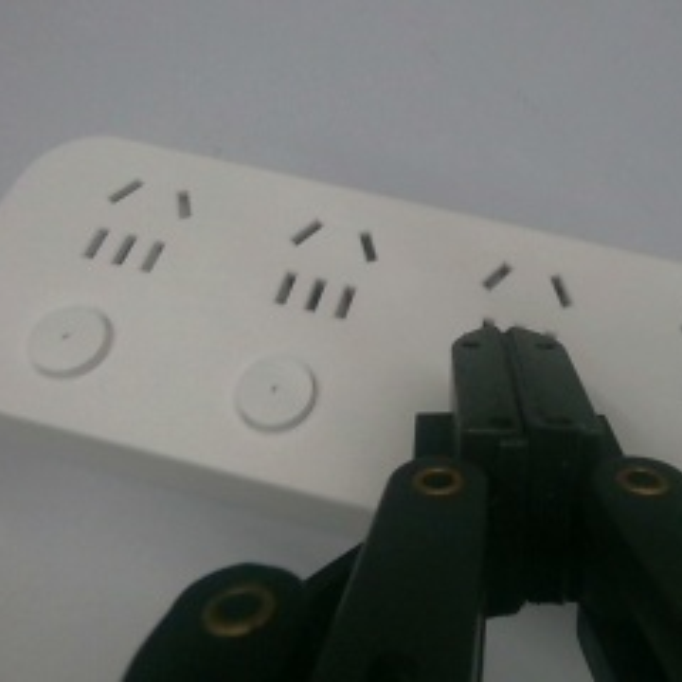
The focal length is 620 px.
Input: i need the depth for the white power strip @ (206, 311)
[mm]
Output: 124 mm
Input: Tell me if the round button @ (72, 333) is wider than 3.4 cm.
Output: nope
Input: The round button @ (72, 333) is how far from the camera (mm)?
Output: 119 mm
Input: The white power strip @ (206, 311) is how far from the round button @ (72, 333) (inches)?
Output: 1 in
